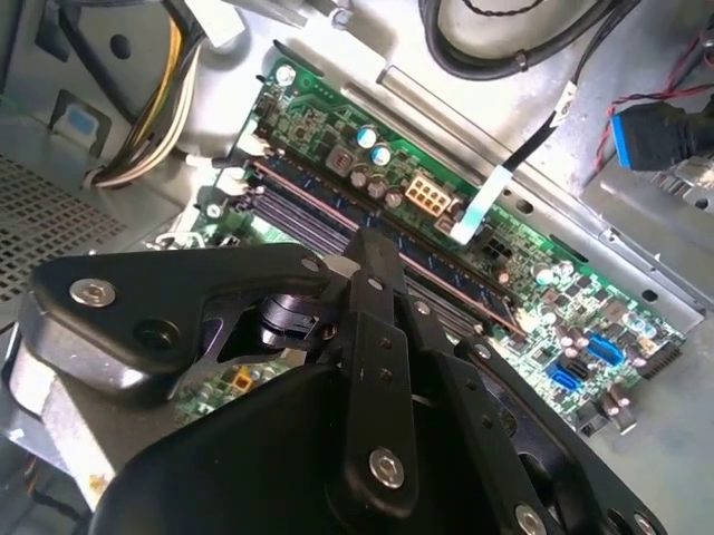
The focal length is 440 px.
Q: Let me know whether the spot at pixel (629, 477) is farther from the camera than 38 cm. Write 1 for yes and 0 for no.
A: 0
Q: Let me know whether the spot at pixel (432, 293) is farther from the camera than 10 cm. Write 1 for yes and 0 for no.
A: 1
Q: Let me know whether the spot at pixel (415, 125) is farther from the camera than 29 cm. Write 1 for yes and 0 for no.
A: 0
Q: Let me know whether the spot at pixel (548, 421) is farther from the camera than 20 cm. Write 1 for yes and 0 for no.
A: 0
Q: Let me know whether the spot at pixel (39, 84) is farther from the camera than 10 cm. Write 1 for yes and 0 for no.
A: 1
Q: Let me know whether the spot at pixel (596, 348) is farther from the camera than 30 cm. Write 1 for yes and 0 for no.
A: 0
